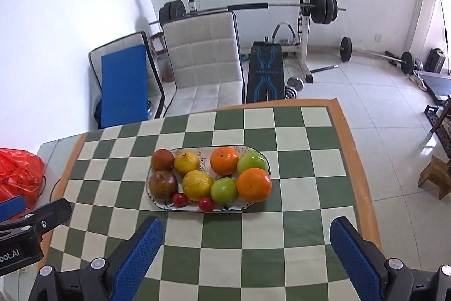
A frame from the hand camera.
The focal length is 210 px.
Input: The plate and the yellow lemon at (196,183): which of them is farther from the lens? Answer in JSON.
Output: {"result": "plate"}
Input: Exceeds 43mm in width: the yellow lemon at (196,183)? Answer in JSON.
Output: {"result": true}
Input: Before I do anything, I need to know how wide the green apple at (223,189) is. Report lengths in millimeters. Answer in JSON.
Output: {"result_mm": 50}
